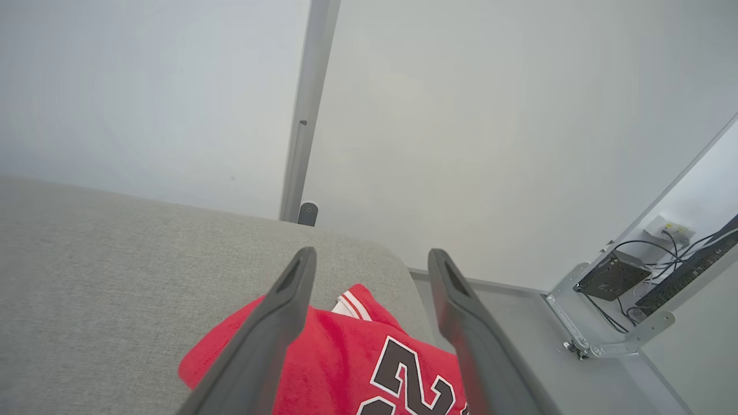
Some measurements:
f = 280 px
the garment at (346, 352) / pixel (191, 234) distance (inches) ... 9.2
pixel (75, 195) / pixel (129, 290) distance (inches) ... 7.0
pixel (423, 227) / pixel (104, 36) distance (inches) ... 29.2
